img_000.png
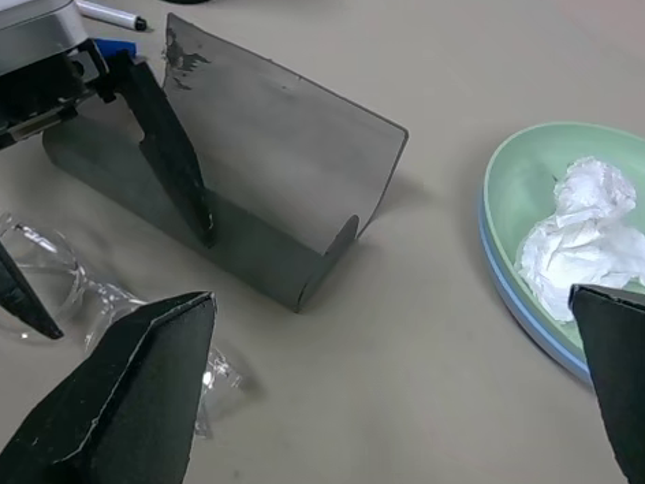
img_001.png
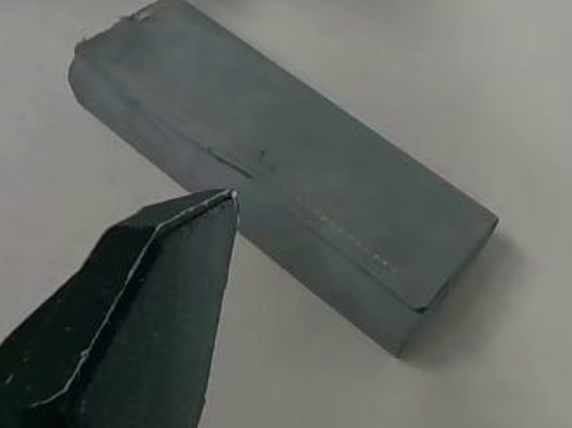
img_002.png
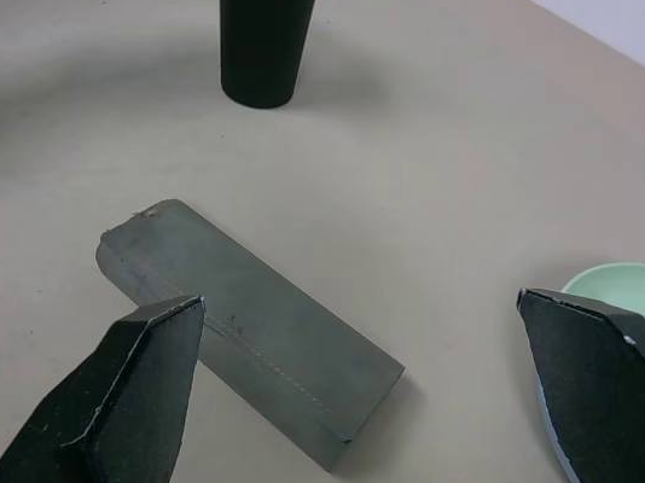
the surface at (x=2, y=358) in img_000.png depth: 20.7 cm
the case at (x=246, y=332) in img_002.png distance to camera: 20.6 cm
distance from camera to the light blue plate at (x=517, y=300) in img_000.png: 24.5 cm
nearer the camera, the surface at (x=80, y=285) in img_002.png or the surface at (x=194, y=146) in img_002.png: the surface at (x=80, y=285) in img_002.png
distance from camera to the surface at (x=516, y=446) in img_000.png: 21.9 cm
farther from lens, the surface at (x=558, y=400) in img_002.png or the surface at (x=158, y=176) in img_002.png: the surface at (x=158, y=176) in img_002.png
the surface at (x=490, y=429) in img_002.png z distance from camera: 22.6 cm
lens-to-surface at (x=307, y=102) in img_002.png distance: 37.3 cm
